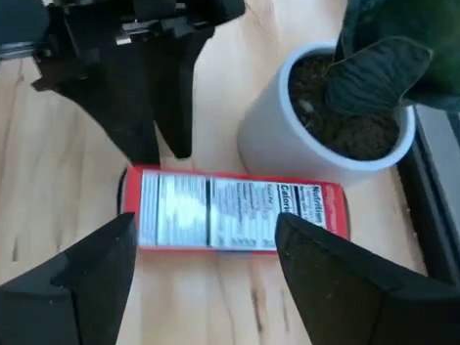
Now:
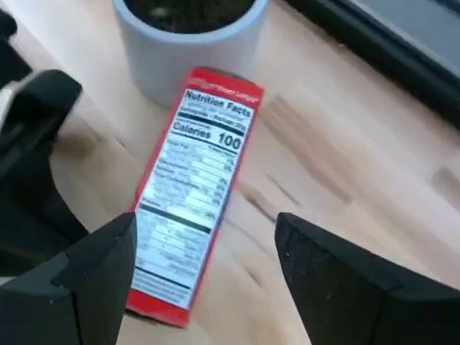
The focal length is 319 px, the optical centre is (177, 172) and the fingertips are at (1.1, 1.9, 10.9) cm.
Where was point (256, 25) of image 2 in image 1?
[365, 174]
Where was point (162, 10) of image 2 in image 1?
[310, 106]
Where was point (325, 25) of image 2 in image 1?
[413, 209]
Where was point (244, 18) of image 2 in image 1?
[363, 163]
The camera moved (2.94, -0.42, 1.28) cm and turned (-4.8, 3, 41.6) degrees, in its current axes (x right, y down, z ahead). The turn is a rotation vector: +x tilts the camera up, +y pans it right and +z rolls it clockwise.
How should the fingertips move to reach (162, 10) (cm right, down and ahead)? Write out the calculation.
Same point in image 1: (310, 106)
Lens distortion: small
With the camera's turn undone = (310, 106) rotated by (4.8, -3, -41.6) degrees = (209, 13)
Shift in x = 209 - 162 = 47 px
Pixels from centre = 209 - 177 = 32 px
Depth = (focal length * move right - pixels from centre * move ahead) / shift = (319 * 2.94 - 32 * 1.28) / 47 = (937.86 - 40.96) / 47 = 896.9 / 47 = 19.1 cm
Right of the camera = (x - centre x) * depth / focal length = (162 - 177) * 19.1 / 319 = -0.9 cm
Down from the camera = (y - centre y) * depth / focal length = (10 - 172) * 19.1 / 319 = -9.7 cm
Offset = (right, down, depth) - fingertips = (-0.9, -9.7, 19.1) - (1.1, 1.9, 10.9) = (-2.0, -11.6, 8.2) cm
Between the fingers? no
